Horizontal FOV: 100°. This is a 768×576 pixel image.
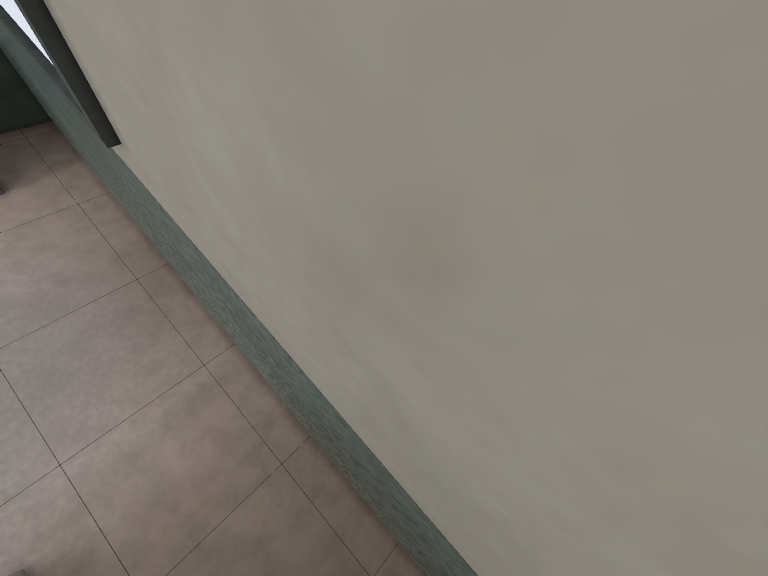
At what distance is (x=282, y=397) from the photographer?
4.822 ft

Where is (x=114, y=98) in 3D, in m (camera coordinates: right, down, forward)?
(-0.429, -0.302, 0.512)

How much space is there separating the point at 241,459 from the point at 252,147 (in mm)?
1547

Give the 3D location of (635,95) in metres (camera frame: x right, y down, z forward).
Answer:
(0.068, -0.052, 0.087)

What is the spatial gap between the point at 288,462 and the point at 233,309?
90.3cm

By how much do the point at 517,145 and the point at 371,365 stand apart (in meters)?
0.289

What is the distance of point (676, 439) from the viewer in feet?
0.452

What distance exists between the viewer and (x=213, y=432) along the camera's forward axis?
4.752 ft

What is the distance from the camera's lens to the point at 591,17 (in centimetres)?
8.4

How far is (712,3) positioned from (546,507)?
30.7 centimetres

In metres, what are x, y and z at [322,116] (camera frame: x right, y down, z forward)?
(-0.035, -0.097, 0.182)

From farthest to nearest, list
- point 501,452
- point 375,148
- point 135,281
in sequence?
1. point 135,281
2. point 501,452
3. point 375,148

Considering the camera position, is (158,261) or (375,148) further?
(158,261)

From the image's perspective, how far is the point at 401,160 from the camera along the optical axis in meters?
0.159

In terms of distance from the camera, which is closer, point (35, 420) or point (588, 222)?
point (588, 222)

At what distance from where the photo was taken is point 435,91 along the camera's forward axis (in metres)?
0.126

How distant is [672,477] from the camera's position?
0.494ft

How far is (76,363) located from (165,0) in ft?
5.933

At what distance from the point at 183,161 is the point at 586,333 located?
503mm

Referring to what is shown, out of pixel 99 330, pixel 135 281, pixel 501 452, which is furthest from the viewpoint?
pixel 135 281

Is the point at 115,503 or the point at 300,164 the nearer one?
the point at 300,164

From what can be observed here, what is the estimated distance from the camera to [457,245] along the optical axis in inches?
6.47

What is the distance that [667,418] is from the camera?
5.32 inches
